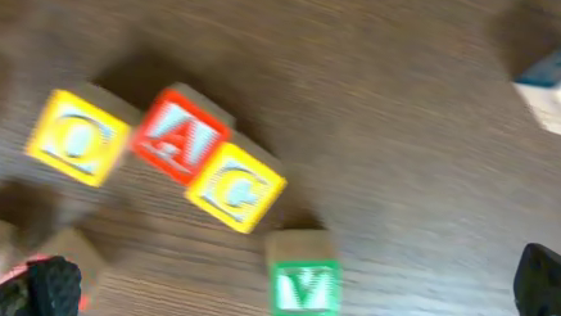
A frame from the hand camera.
> Is point (23, 288) nearer the camera than point (478, 307), or is it the reverse?
A. point (23, 288) B. point (478, 307)
A
> Measure how far point (478, 307) and point (559, 132) are from each other.
A. 10 cm B. 21 cm C. 7 cm D. 15 cm
A
> How far from the camera would you say point (131, 94) is?
A. 35 cm B. 11 cm C. 19 cm
C
> How far from the camera would you say point (533, 100) is?
A. 20 cm B. 36 cm
A
> How long would a straight line from point (139, 91) to point (533, 100) be?
A. 11 cm B. 19 cm
B
> does the camera sit more than 10 cm from point (139, 91)
A. Yes B. No
A
> I want to know how far point (559, 132) is from the camera.
A. 20 cm B. 12 cm
A
> More than 12 cm between the camera and point (258, 1)?
A. Yes B. No
A
